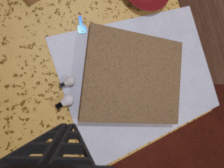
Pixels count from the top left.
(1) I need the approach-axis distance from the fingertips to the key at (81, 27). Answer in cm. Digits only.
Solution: 29.6
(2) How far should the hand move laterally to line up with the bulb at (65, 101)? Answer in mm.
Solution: left by 78
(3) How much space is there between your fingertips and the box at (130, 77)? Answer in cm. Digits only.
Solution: 26.5
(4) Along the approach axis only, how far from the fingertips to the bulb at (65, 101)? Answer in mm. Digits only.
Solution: 195
